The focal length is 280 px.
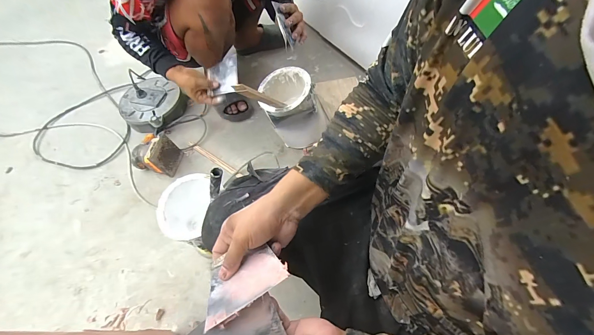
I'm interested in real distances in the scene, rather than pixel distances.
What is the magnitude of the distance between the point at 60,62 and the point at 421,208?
5.283 feet

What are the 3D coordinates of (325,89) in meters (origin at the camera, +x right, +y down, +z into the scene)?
(0.107, -0.290, 1.069)

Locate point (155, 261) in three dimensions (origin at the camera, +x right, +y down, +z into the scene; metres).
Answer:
(-0.404, 0.269, 0.815)

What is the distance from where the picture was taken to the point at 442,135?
10.18 inches

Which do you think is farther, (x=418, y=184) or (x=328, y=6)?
(x=328, y=6)

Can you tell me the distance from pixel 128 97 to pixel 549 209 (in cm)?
120.2

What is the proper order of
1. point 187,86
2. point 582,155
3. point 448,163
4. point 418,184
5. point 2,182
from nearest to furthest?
point 582,155, point 448,163, point 418,184, point 187,86, point 2,182

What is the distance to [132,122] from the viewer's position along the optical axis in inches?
39.42

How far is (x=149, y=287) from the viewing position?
2.539 ft

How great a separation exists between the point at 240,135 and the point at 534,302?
36.24 inches

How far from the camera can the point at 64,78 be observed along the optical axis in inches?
48.00

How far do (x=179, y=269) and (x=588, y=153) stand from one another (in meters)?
0.854

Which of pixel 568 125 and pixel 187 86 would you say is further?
pixel 187 86

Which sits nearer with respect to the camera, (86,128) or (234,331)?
(234,331)

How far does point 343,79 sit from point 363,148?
2.406 feet

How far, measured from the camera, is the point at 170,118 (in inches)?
40.39

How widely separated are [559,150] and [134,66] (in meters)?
1.285

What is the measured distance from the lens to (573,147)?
0.551 feet

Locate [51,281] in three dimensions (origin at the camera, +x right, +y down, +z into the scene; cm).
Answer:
(-68.5, 31.8, 79.4)

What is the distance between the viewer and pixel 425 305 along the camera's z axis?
35.0cm

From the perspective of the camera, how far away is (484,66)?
20.6 centimetres

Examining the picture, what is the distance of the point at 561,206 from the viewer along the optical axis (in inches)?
7.09

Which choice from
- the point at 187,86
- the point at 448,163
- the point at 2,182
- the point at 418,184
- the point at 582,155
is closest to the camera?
the point at 582,155
